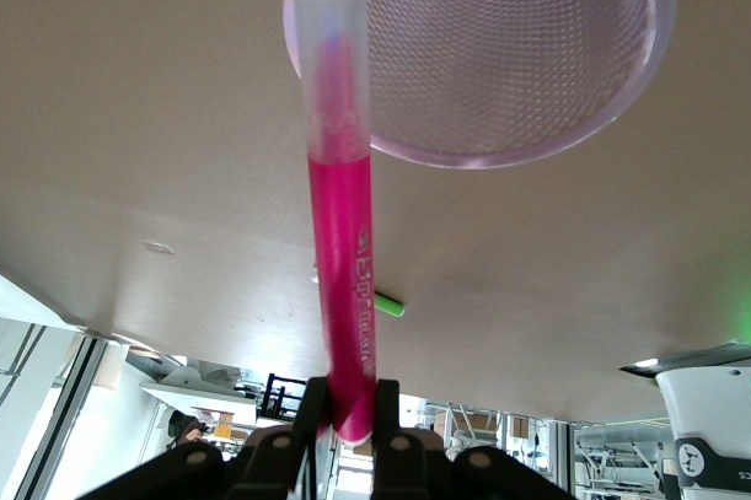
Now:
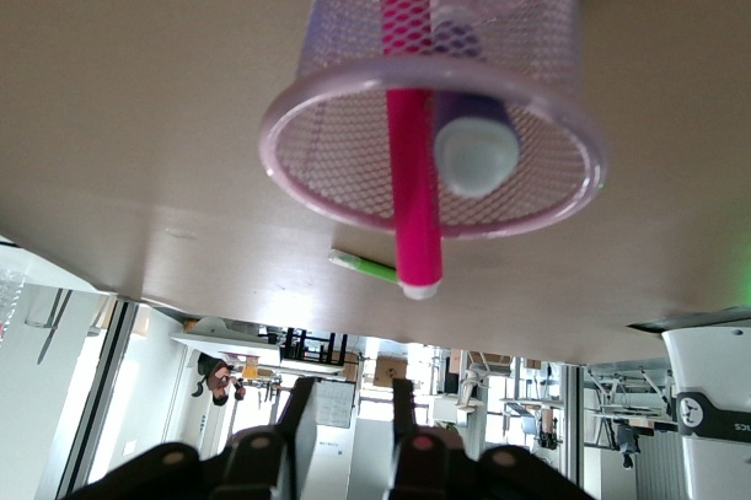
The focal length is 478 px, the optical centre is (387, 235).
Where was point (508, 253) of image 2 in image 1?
[497, 272]
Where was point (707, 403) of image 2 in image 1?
[708, 449]
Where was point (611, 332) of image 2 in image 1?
[602, 377]
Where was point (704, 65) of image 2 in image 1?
[698, 26]
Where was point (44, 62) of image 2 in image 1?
[23, 19]
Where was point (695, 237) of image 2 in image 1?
[689, 250]
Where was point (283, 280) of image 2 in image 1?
[262, 310]
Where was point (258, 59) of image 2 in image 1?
[245, 18]
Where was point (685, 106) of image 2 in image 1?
[678, 78]
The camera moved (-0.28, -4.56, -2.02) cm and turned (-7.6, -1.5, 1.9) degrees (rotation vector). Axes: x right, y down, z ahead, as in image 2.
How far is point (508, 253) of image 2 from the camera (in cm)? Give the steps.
In image 1: (497, 272)
Lens distortion: small
Without the rotation = (497, 272) rotated by (7.6, 1.5, -1.9) degrees = (510, 205)
Parallax in y = 205 - 253 = -48 px
Pixels from centre = 205 - 235 = -30 px
Depth = (focal length * move down - pixels from centre * move ahead) / parallax = (478 * (-4.56) - (-30) * (-2.02)) / (-48) = (-2179.68 - 60.6) / (-48) = -2240.28 / (-48) = 46.7 cm
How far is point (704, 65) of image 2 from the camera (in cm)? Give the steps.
In image 1: (698, 26)
Lens distortion: small
Without the rotation = (698, 26) rotated by (7.6, 1.5, -1.9) degrees = (731, -71)
Parallax in y = -71 - 65 = -136 px
Pixels from centre = -71 - 235 = -306 px
Depth = (focal length * move down - pixels from centre * move ahead) / parallax = (478 * (-4.56) - (-306) * (-2.02)) / (-136) = (-2179.68 - 618.12) / (-136) = -2797.8 / (-136) = 20.6 cm
